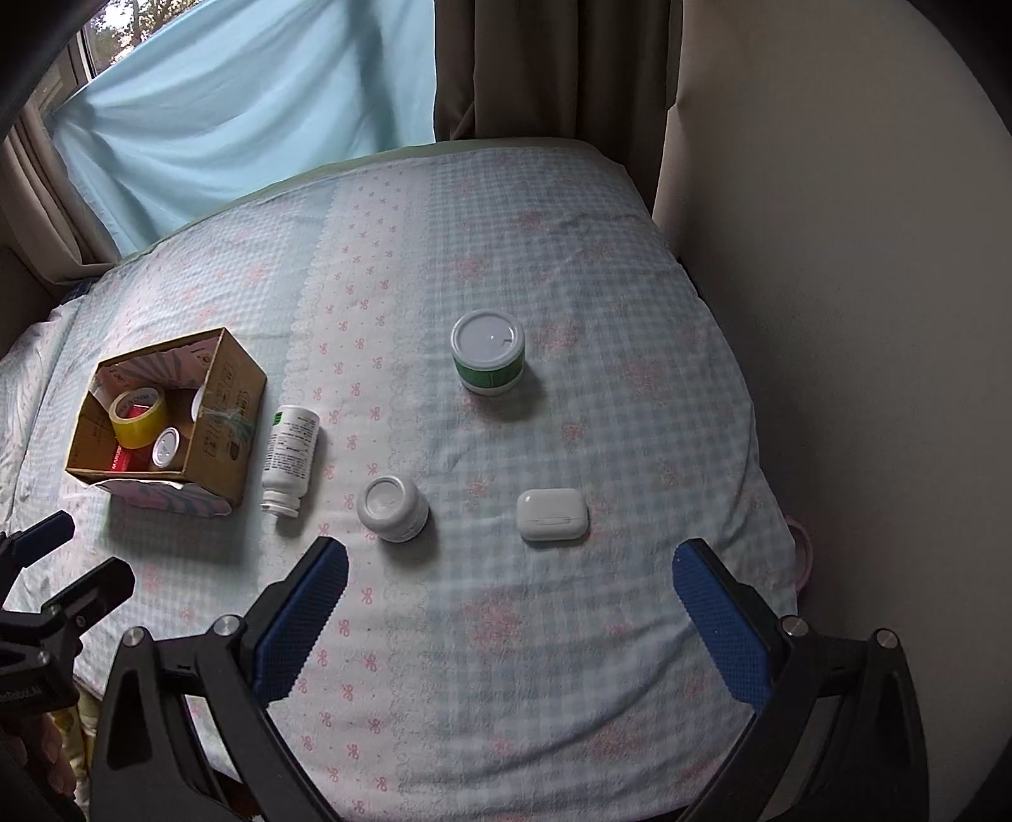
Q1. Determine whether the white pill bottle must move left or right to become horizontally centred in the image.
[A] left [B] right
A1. B

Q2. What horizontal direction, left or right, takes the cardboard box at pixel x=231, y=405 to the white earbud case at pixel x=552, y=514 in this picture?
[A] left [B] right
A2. B

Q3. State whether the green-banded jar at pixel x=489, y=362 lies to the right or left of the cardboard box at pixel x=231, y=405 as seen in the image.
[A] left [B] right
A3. B

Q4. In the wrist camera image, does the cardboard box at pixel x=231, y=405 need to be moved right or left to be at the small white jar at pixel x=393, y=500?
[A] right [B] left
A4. A

